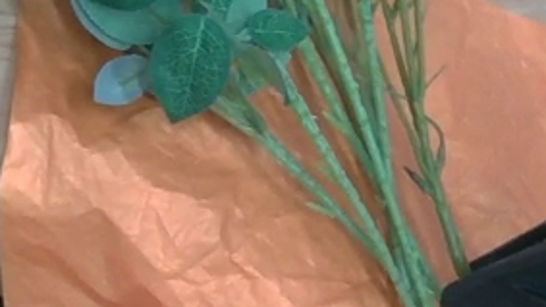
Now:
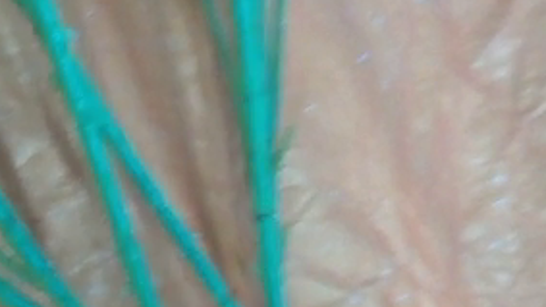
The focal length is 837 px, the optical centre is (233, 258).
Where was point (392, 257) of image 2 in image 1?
[515, 202]
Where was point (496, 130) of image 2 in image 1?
out of view
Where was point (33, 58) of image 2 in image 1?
[334, 87]
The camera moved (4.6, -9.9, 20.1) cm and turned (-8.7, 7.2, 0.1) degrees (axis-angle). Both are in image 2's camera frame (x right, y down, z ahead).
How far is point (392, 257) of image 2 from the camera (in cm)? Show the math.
Same point in image 1: (515, 202)
Lens distortion: small
With the camera's turn undone = (515, 202) rotated by (8.7, -7.2, -0.1) degrees = (406, 76)
Shift in y = 76 − 257 = -181 px
Pixels from centre = 76 − 258 = -182 px
Depth = (focal length × move down − pixels from centre × move ahead) / shift = (837 × (-9.9) − (-182) × 20.1) / (-181) = (-8286.3 − (-3658.2)) / (-181) = -4628.1 / (-181) = 25.6 cm
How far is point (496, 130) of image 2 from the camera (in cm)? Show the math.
Same point in image 1: out of view, so can't triangulate
Depth ≈ 28.5 cm
